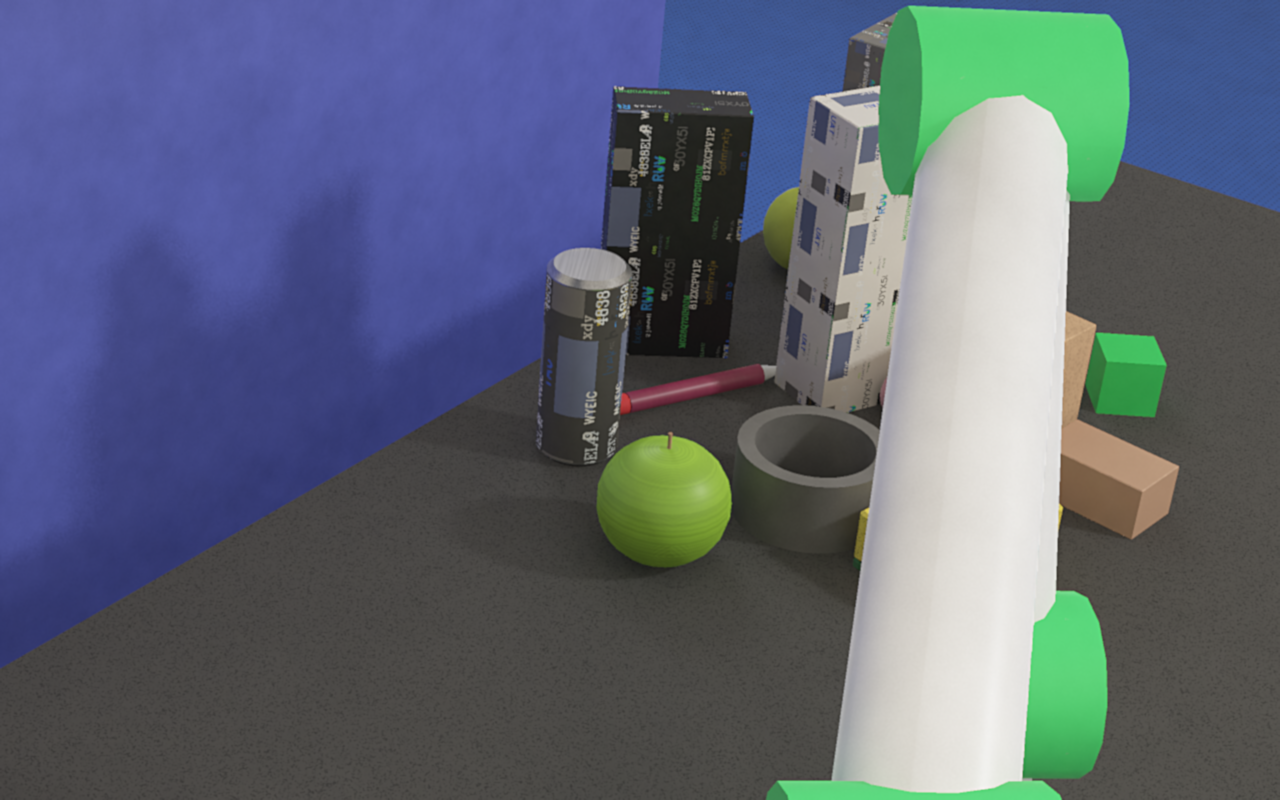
1. Tell me how far into the scene the can at column 583, row 356 sits, measured from the camera.
A: 1.3 m
B: 0.7 m
A
2. Camera-to-spot at column 303, row 327 range?
A: 1.2 m
B: 1.8 m
B
3. Can you tell how far the block at column 1113, row 480 is from the camera?
A: 2.2 m
B: 0.8 m
C: 1.3 m
D: 0.5 m
C
